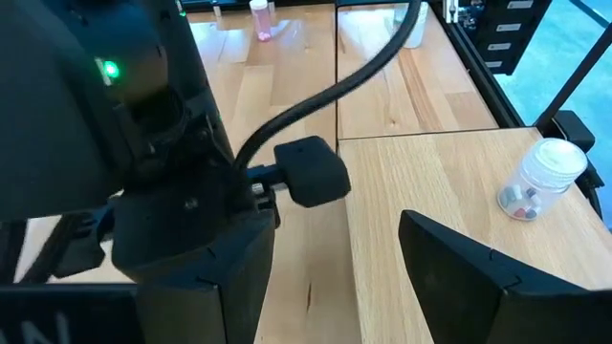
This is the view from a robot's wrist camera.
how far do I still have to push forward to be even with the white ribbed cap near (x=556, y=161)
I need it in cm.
10.0 centimetres
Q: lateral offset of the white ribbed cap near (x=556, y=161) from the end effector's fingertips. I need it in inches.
Right by 6.1 inches
